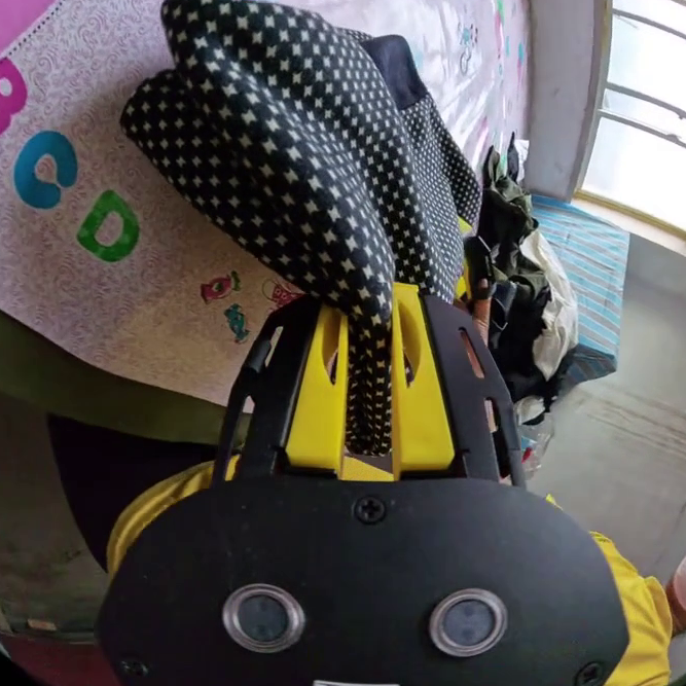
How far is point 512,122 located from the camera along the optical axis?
102.8 cm

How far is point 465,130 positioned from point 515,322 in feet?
2.609

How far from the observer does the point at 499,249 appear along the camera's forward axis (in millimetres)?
1024

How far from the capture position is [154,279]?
20.4 centimetres

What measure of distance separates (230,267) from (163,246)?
0.072 meters

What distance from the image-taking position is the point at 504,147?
1.027 m

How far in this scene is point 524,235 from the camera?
0.979m

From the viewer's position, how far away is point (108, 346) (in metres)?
0.191

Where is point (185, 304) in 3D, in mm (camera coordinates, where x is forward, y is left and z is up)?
(238, 142, 30)

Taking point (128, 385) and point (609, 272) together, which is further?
point (609, 272)

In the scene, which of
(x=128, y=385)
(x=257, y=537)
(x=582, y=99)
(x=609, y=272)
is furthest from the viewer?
(x=609, y=272)

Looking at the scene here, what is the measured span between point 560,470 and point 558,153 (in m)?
2.598

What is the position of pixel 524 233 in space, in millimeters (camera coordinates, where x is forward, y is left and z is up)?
(978, -744, 424)

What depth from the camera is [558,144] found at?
4.853 feet

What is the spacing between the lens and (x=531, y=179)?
1904mm

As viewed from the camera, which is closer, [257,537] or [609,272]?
[257,537]

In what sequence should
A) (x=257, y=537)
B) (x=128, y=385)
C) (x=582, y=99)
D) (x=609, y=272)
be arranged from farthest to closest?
1. (x=609, y=272)
2. (x=582, y=99)
3. (x=128, y=385)
4. (x=257, y=537)

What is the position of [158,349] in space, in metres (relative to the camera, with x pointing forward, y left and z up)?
(0.233, 0.165, -0.011)

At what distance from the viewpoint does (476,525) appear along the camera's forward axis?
4.8 centimetres

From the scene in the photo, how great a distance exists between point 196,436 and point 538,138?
8.777 ft

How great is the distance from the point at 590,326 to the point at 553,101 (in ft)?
5.422

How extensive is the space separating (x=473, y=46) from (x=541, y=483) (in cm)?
277.1
